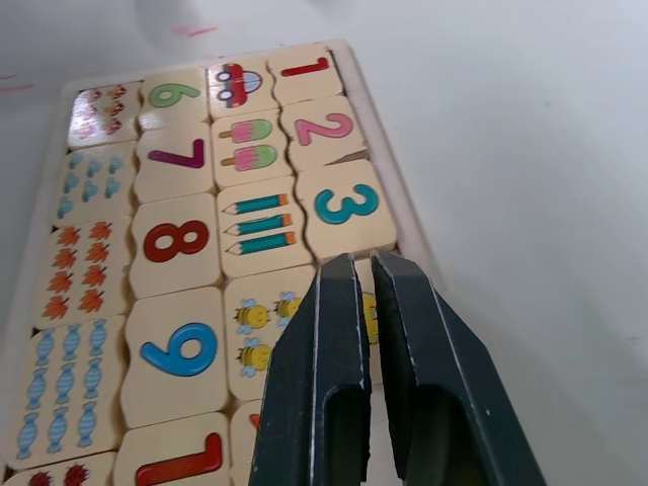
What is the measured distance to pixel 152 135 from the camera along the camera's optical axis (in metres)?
0.15

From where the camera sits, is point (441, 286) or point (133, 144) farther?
point (133, 144)

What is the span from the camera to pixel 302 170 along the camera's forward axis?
14.1cm

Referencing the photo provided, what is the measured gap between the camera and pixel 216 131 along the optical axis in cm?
15.5

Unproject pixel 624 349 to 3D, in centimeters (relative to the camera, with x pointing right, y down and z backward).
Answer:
(8.2, 3.0, -10.8)

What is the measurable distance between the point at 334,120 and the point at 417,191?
1.72 inches

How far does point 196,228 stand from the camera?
0.13m

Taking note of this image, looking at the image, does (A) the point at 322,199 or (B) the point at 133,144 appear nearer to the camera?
(A) the point at 322,199

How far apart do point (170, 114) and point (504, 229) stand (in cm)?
13.5

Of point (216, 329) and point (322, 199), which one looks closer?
point (216, 329)

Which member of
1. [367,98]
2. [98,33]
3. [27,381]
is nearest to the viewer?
[27,381]

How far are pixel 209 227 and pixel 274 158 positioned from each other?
3.6 centimetres

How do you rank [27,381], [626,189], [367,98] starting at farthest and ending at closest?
1. [367,98]
2. [626,189]
3. [27,381]

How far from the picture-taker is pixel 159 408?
0.10m

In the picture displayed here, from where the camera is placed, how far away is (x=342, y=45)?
185 millimetres

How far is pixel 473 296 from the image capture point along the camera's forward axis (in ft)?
0.39

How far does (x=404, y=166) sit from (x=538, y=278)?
0.06 metres

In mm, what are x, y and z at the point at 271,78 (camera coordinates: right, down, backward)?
(-23, -70, -171)

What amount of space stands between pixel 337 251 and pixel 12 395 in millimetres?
99

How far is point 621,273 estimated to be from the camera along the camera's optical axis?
0.12 metres

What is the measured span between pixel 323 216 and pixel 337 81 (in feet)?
0.23

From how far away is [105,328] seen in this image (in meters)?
0.11

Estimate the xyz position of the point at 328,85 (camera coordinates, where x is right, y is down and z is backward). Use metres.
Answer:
(0.002, -0.065, -0.165)
